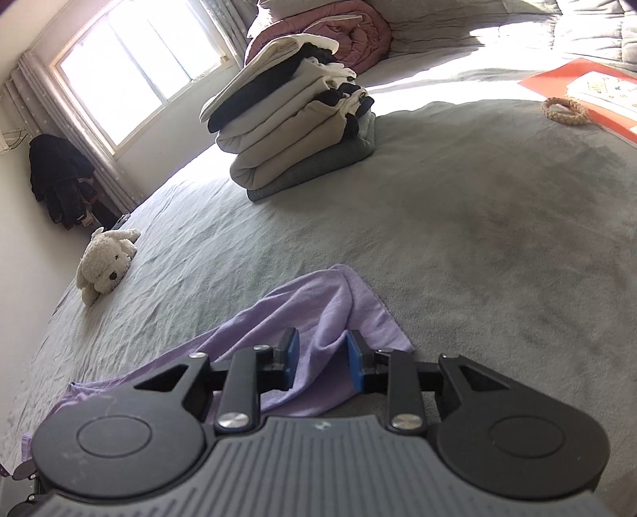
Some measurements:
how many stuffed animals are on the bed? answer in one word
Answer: one
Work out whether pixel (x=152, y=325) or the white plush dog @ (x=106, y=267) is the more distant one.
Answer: white plush dog @ (x=106, y=267)
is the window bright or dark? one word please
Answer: bright
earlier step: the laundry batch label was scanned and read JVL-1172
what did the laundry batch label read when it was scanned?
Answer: it read JVL-1172
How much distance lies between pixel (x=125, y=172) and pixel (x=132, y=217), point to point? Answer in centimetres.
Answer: 141.7
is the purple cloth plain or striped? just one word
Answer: plain
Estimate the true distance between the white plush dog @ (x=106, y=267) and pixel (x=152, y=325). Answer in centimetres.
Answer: 37.9
